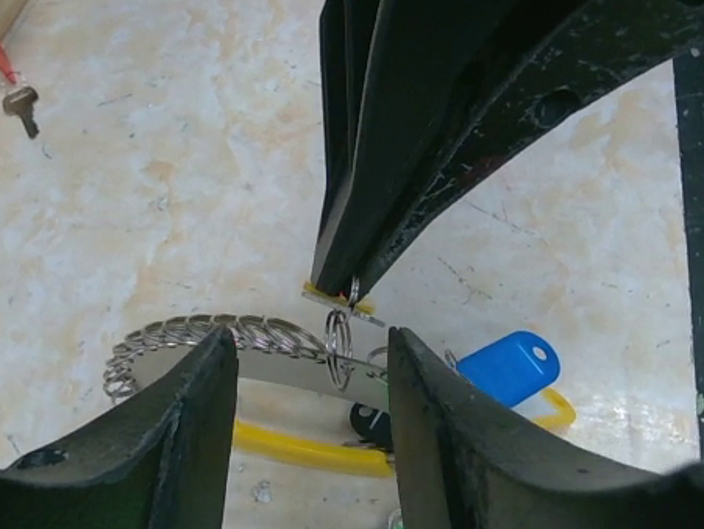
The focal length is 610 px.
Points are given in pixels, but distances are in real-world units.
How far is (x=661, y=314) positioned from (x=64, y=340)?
27.9 centimetres

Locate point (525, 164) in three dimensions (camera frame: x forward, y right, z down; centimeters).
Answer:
(31.8, 8.8, -5.1)

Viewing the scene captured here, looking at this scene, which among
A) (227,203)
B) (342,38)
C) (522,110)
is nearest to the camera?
(522,110)

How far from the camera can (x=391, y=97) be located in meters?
0.116

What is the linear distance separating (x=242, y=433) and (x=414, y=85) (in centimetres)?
17.9

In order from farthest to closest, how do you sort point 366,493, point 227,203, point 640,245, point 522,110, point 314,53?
point 314,53
point 227,203
point 640,245
point 366,493
point 522,110

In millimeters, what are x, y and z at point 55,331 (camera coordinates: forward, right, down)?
(301, -152, 34)

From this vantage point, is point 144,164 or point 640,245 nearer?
point 640,245

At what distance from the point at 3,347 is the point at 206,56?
0.221 meters

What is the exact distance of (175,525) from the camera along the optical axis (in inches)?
3.49

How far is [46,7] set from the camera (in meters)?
0.456

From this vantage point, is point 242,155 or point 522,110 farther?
point 242,155

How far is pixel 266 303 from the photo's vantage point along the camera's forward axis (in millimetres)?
295

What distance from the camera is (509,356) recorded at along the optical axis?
8.54 inches

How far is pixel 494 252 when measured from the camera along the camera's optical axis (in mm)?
294

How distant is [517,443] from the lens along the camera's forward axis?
0.269 ft

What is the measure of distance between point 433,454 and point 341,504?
6.21 inches

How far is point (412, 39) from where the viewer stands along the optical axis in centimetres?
10.5

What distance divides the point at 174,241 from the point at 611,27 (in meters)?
0.265

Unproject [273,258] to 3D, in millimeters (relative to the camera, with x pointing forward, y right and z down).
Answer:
(308, -40, -3)

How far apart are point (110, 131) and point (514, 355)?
284 millimetres

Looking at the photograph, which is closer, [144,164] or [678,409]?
[678,409]

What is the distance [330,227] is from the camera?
0.511 ft
